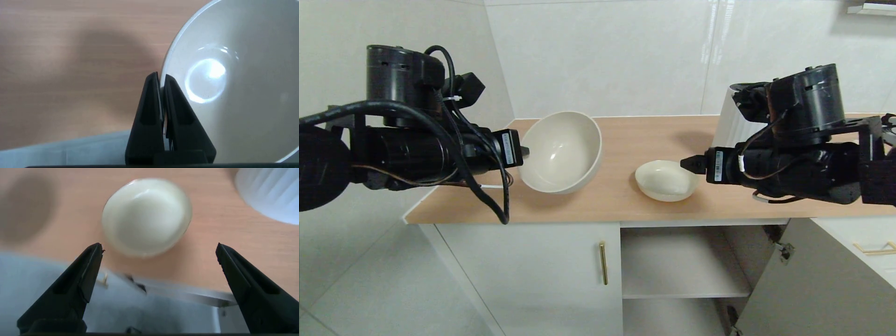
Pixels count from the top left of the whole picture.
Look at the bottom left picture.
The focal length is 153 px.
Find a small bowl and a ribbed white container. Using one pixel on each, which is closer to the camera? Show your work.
Small bowl: pixel (147, 215), depth: about 28.1 cm
Ribbed white container: pixel (270, 191), depth: about 21.0 cm
Depths: 21.0 < 28.1
Closer: ribbed white container
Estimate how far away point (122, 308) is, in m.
0.977
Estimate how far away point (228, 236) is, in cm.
23.6
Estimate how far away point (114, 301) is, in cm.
99.8
